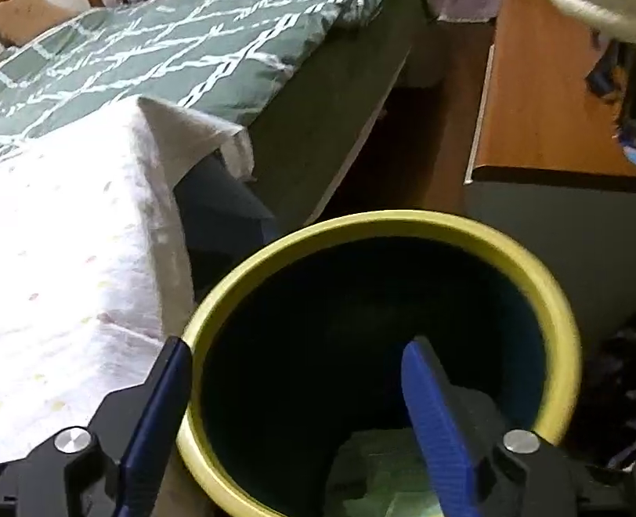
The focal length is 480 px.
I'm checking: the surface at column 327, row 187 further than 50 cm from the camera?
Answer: yes
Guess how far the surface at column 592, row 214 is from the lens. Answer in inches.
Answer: roughly 20.8 in
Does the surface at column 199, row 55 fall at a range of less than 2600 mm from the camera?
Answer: yes
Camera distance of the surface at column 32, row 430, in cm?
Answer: roughly 20.4 cm
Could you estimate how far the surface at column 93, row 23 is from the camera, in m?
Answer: roughly 2.210 m
